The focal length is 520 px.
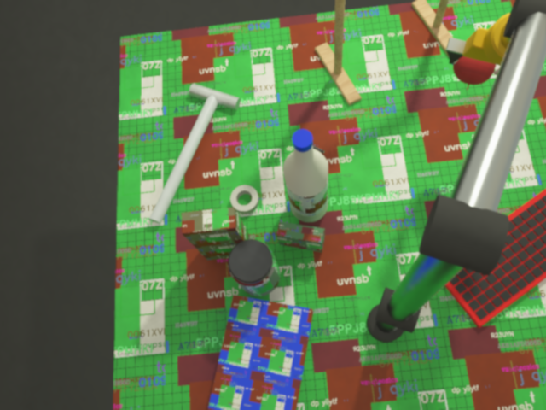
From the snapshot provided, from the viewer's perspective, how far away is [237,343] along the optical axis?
942 mm

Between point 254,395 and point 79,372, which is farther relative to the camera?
point 79,372

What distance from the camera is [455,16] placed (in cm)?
115.7

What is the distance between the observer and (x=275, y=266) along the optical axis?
3.010ft

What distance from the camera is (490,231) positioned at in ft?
1.30

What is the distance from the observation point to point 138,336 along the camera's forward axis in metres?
1.00

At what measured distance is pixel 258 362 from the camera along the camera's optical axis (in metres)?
0.93

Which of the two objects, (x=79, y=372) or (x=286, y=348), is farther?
(x=79, y=372)

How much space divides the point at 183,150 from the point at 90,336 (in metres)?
1.00

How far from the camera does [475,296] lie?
94.5 cm

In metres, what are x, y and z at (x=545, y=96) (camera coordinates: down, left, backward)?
(-0.227, -0.572, -1.073)

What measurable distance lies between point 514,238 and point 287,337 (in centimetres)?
46.7

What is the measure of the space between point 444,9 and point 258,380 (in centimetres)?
83.0

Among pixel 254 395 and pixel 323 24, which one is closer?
pixel 254 395

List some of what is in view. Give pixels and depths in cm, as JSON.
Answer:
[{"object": "hammer", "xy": [192, 143], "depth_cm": 109.1}, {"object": "box", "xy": [300, 237], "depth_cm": 95.5}, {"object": "jar", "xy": [254, 267], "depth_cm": 88.2}]

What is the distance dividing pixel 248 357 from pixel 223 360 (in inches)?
1.82

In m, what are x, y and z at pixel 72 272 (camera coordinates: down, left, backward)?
(0.241, 0.709, -1.873)

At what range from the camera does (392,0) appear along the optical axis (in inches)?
83.27
